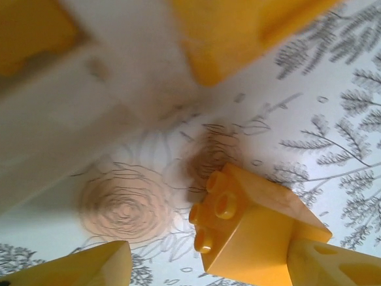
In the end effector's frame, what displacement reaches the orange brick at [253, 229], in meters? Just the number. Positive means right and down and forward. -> [0.014, -0.014, -0.004]
